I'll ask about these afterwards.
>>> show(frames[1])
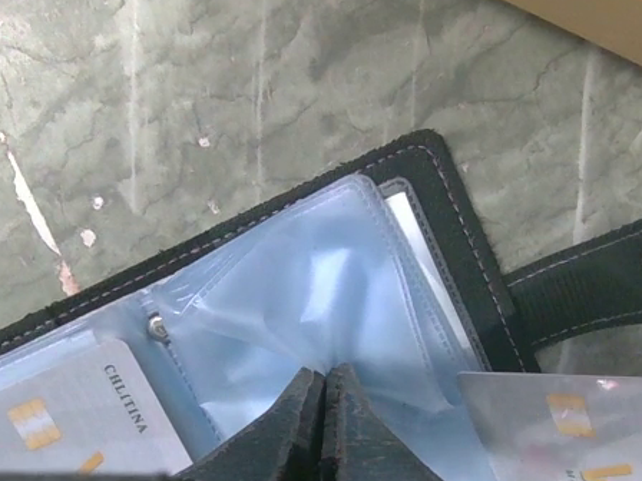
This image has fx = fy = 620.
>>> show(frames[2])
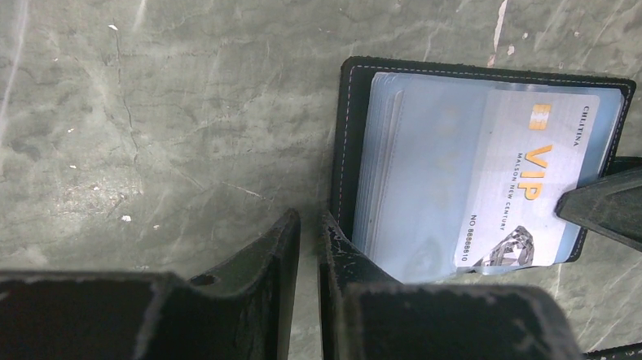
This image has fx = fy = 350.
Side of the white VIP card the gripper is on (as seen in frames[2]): left
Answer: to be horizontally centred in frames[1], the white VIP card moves left.
